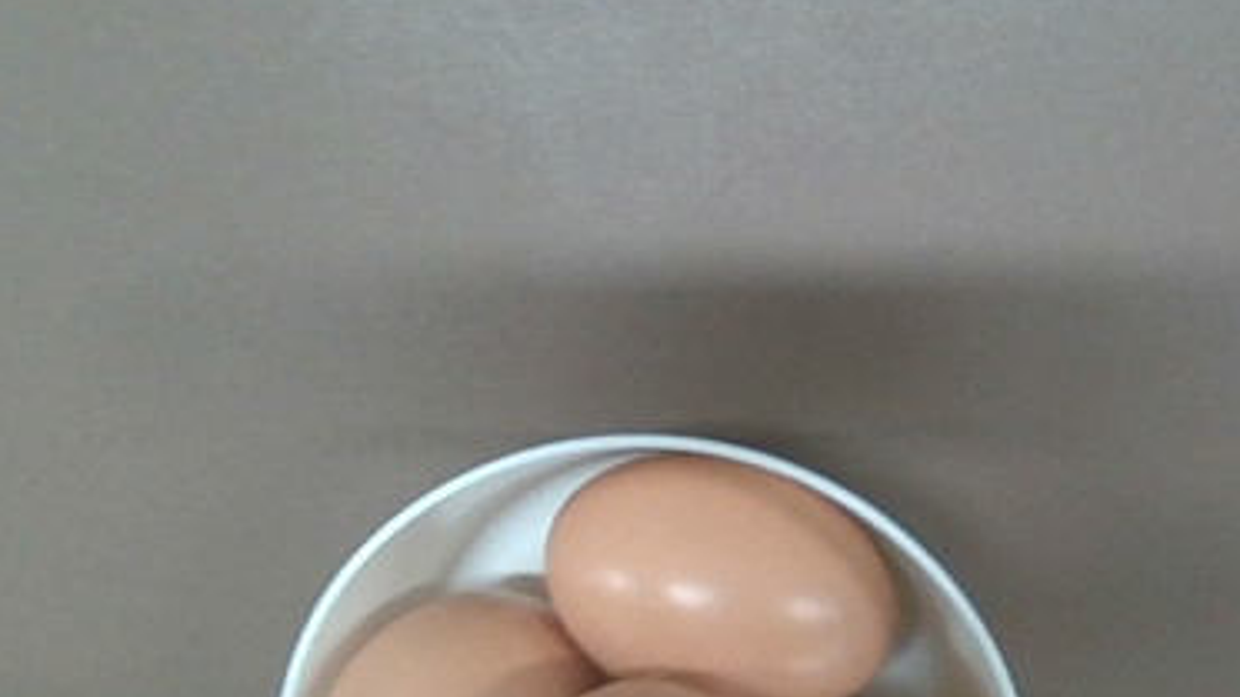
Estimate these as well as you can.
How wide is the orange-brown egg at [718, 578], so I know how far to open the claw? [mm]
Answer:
35 mm
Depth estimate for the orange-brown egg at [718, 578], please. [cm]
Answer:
19.8 cm
